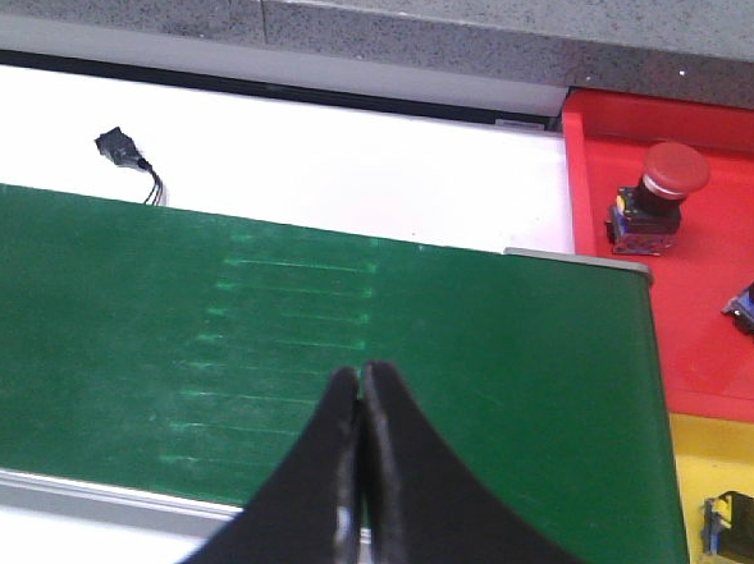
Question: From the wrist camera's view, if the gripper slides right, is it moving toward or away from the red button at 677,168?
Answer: Toward

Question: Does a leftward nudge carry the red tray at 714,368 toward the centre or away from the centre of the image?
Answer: Toward the centre

